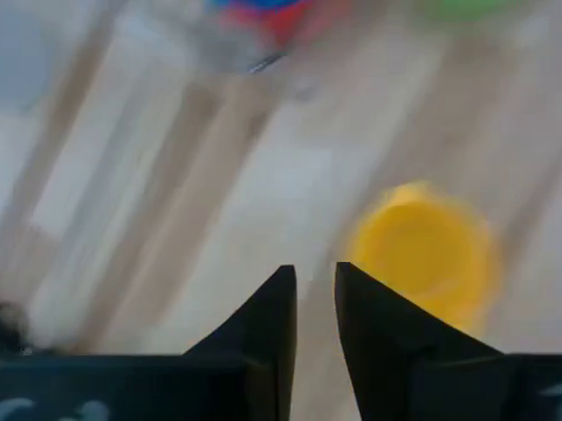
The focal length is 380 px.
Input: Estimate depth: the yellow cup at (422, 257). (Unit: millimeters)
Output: 243
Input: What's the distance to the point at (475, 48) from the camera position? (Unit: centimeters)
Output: 24.4
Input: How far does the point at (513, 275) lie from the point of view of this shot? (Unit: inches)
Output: 9.2
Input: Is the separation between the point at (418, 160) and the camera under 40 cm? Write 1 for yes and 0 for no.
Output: 1
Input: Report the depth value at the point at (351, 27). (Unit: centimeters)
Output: 27.0
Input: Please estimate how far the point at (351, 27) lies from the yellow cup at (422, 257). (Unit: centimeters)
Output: 16.8
